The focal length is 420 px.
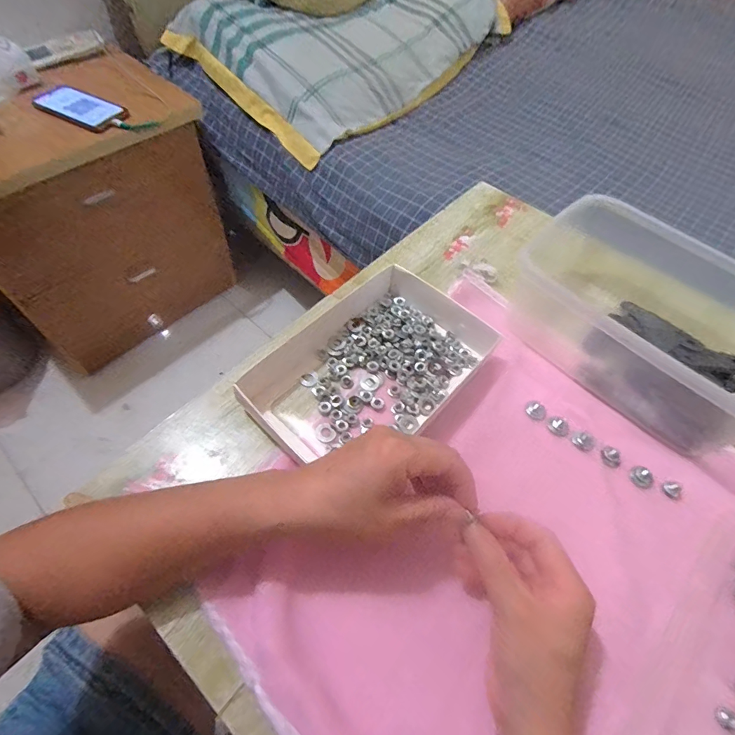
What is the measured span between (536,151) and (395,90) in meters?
0.294

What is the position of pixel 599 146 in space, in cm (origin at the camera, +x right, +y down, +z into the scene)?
(44.7, -42.6, 80.4)

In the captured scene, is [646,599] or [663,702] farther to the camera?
[646,599]

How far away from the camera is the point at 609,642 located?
0.921 ft

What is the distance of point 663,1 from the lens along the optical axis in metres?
1.113

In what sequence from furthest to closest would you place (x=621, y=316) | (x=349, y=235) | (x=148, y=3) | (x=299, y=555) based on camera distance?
(x=148, y=3) → (x=349, y=235) → (x=621, y=316) → (x=299, y=555)

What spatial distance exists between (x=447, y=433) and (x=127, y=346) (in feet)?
2.547

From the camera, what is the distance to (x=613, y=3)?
110.1 cm

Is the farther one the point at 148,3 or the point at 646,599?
the point at 148,3

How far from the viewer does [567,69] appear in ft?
3.094

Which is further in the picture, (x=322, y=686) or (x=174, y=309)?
(x=174, y=309)

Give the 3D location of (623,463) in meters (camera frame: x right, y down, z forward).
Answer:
(0.215, 0.080, 0.350)

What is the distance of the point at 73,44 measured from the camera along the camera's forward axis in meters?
0.822

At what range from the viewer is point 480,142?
2.601 ft

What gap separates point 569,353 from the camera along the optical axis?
1.323 feet

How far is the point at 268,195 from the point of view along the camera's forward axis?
75.4cm

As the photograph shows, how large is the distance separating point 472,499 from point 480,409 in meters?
0.116

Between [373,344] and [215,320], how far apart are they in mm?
637

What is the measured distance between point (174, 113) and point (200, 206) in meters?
0.156

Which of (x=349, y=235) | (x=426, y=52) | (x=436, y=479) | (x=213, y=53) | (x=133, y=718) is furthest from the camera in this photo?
(x=426, y=52)

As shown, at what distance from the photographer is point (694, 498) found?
0.334 metres

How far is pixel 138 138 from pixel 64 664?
73.2cm

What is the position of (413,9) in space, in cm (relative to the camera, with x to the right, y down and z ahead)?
(9.9, -77.2, 89.8)
